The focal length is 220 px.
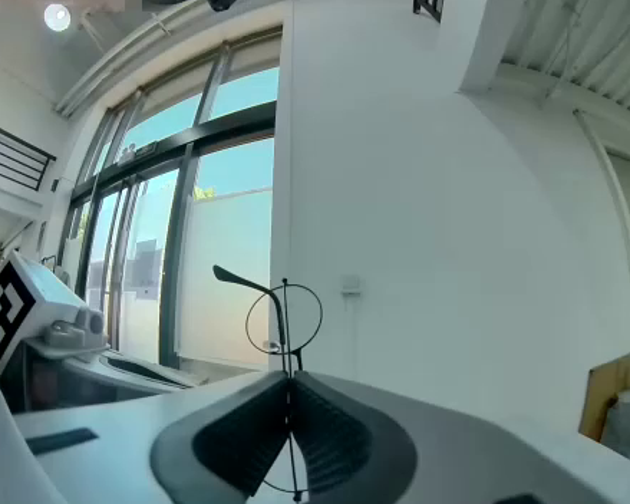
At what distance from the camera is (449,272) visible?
861 millimetres

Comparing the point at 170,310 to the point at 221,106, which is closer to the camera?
the point at 170,310

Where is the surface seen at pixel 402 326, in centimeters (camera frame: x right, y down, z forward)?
(37.0, 30.7, 84.5)

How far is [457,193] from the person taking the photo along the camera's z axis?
0.931 metres

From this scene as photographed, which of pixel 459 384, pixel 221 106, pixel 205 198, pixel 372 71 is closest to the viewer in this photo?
pixel 459 384

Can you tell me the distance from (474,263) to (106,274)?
2860 millimetres

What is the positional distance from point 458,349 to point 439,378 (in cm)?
14.3

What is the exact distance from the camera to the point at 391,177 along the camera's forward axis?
1.001 meters

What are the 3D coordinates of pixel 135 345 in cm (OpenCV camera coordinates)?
(-153.7, 79.8, 139.3)

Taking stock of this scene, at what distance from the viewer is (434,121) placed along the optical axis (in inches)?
40.79

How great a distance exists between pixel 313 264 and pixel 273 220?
0.298m

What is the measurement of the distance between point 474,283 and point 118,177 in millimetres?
3271

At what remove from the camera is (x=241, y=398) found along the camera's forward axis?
0.238 feet

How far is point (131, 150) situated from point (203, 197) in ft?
4.479

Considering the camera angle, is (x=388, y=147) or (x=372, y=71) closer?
(x=388, y=147)

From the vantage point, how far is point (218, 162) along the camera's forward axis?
166.9cm

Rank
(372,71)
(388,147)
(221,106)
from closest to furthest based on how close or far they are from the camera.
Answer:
(388,147) < (372,71) < (221,106)

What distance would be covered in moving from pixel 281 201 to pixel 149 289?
138.7 centimetres

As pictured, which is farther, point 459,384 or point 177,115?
point 177,115

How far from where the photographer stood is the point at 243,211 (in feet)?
4.880

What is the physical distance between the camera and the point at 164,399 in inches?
2.25

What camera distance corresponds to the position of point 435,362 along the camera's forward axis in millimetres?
786

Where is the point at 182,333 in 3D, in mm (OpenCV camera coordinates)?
(-981, 609, 1365)
